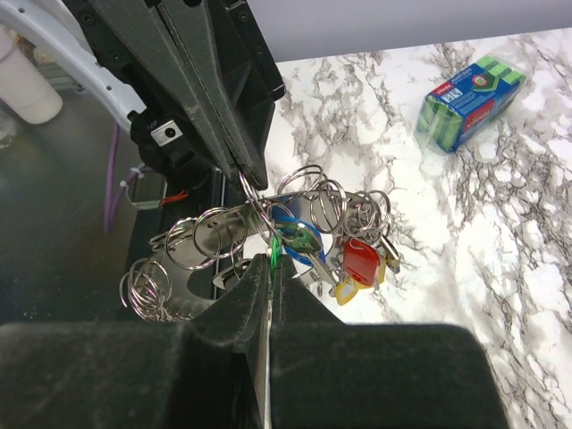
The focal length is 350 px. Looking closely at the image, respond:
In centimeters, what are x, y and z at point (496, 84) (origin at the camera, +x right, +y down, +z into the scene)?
(27.8, -17.6, 46.4)

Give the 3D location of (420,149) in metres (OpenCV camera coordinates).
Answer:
(0.194, -0.098, 0.515)

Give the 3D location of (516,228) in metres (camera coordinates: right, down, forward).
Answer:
(0.286, 0.015, 0.437)

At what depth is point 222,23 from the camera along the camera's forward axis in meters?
0.163

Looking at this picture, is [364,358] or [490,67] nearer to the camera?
[364,358]

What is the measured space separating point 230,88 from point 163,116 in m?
0.060

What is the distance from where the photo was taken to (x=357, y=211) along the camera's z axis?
174mm

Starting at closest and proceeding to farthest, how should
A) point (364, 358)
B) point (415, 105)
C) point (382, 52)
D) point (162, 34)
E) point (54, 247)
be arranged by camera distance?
point (364, 358) → point (162, 34) → point (54, 247) → point (415, 105) → point (382, 52)

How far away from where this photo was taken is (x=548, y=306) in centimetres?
38.8

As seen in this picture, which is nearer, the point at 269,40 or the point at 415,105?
the point at 415,105

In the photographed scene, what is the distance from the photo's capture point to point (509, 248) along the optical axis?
0.426 metres

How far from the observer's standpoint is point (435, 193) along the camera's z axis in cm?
47.6

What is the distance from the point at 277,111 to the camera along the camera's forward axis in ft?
1.932

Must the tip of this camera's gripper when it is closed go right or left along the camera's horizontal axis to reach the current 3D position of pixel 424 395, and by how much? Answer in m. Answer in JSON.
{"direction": "right", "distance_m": 0.018}

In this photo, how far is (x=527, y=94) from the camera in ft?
1.772

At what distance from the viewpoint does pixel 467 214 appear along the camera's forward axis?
1.490 ft

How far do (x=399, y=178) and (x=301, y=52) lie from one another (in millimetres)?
344

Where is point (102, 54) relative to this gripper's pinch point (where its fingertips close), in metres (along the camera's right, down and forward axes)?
(-0.081, -0.095, 0.013)

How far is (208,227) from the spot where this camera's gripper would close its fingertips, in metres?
0.033

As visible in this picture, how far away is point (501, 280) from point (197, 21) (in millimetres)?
423

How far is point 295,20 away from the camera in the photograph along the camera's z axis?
62.1 centimetres

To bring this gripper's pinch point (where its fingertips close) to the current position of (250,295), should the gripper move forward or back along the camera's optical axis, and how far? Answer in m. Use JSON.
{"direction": "back", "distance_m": 0.052}

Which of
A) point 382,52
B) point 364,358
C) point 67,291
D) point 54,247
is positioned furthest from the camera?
point 382,52

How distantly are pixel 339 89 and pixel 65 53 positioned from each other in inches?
15.62

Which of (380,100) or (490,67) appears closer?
(490,67)

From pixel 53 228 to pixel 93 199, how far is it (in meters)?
0.070

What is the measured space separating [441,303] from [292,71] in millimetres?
462
